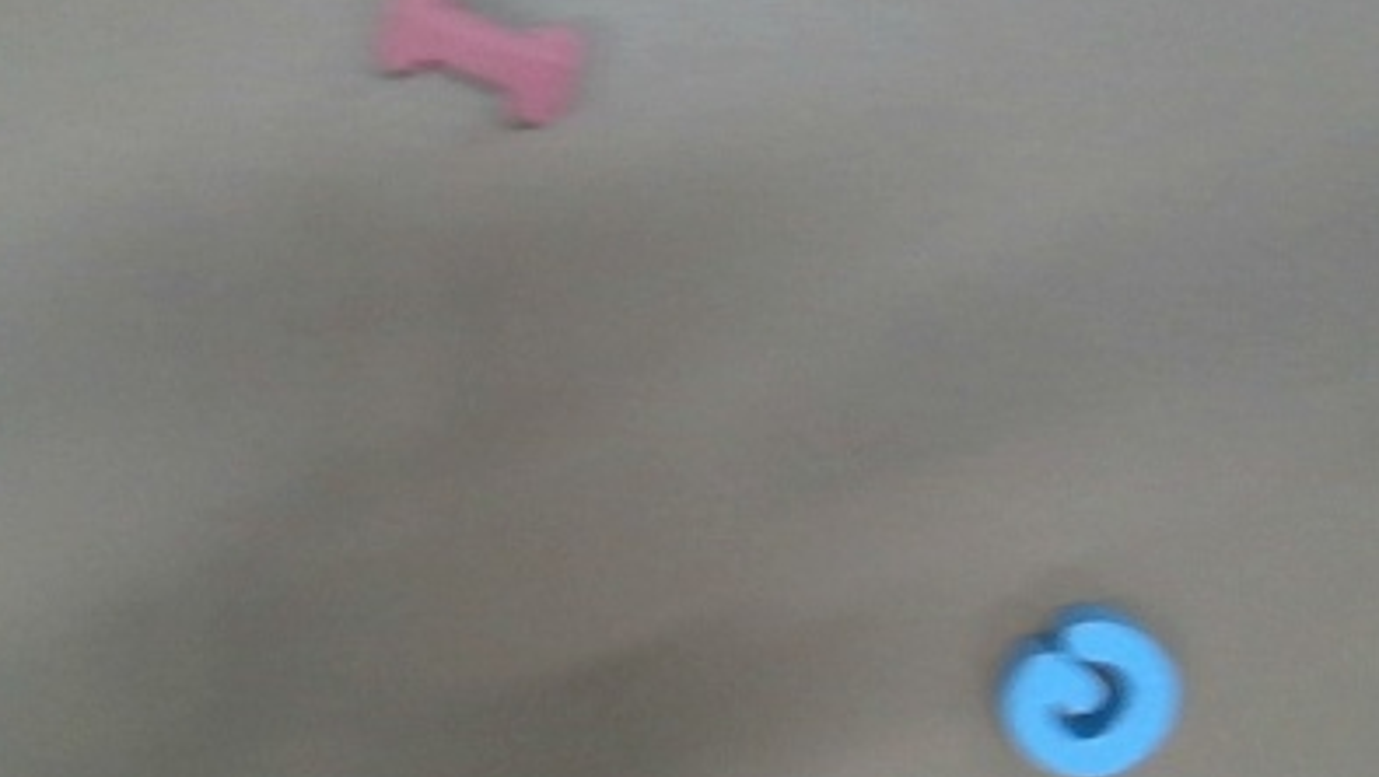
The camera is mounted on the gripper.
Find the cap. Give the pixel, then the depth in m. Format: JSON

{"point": null, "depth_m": null}

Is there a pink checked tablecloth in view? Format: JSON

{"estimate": false}

